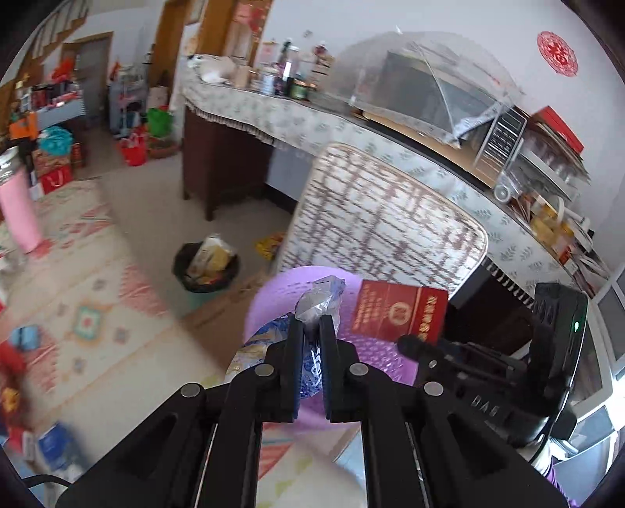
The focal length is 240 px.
The spot at pixel column 111, row 235 has a depth from the camera of 28.5 centimetres.
Measured from the camera, the spot at pixel column 123, row 351 is 18.5 centimetres away.
The camera is separated from the spot at pixel column 159, row 271 by 113.6 centimetres.
Taking depth into account, the spot at pixel column 111, row 235 and the spot at pixel column 139, row 186 are 184.2 centimetres apart.
The camera's distance to the spot at pixel column 139, row 186 is greater than its distance to the spot at pixel column 212, row 362 by 138.1 centimetres.
The camera's distance to the spot at pixel column 226, row 192 comes out to 150.2 centimetres.
In the real scene, the spot at pixel column 212, row 362 and the spot at pixel column 205, row 171 are separated by 136.0 centimetres, point to point.
In camera coordinates, the spot at pixel column 205, row 171 has a depth of 128.9 centimetres.
